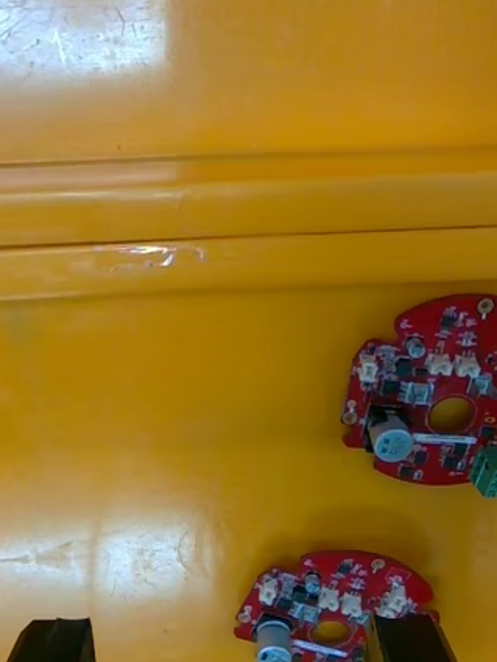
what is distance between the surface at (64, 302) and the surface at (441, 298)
Around 0.146m
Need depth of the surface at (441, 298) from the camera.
Around 0.233m
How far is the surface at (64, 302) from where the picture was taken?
Around 0.241m
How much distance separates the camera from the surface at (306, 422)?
Around 0.261m
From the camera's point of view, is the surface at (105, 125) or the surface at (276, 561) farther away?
The surface at (276, 561)
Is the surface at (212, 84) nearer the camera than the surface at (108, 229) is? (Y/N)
N
